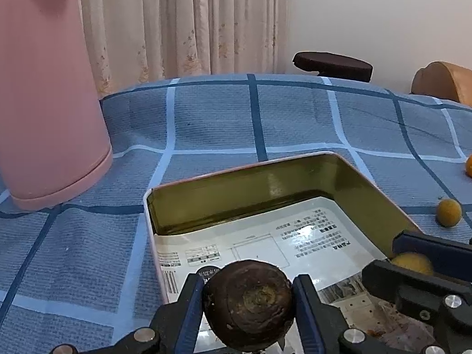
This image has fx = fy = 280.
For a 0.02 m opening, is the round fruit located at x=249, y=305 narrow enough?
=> no
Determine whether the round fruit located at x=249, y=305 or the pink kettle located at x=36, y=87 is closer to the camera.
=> The nearer one is the round fruit.
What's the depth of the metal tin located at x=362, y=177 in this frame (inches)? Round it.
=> 7 in from the camera.
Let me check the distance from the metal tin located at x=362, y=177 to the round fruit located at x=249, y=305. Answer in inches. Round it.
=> Just about 5 in.
